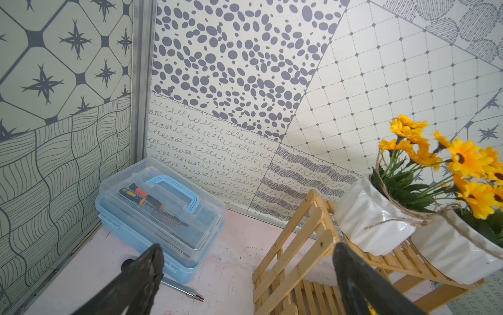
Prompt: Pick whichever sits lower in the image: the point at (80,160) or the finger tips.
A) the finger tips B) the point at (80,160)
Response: A)

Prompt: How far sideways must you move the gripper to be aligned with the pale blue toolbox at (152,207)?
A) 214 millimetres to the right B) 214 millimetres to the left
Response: B)

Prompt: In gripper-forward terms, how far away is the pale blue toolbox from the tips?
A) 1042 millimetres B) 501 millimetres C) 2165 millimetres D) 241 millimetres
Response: D)

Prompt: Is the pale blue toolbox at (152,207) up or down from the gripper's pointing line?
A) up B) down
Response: B)

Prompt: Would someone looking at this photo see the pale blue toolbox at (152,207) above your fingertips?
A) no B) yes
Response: B)

